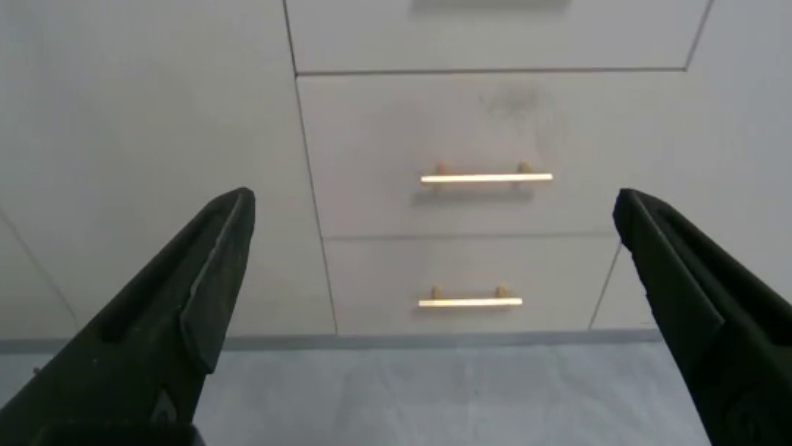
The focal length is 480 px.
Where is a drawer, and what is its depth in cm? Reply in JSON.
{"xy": [386, 16], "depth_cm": 47.7}
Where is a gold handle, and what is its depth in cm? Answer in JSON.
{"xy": [497, 301], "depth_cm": 75.8}
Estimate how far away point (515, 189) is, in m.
0.63
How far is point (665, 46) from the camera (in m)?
0.51
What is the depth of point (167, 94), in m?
0.53
